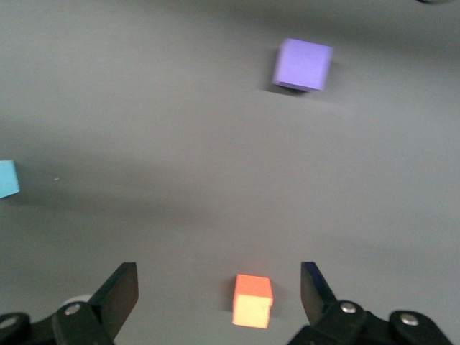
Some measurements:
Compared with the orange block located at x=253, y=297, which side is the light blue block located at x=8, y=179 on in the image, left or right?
left
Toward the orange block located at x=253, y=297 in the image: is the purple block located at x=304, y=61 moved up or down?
down
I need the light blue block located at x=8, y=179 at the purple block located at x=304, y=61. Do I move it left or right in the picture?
right
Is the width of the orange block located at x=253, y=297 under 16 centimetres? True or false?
true
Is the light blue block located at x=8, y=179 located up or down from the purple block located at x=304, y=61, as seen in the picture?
down
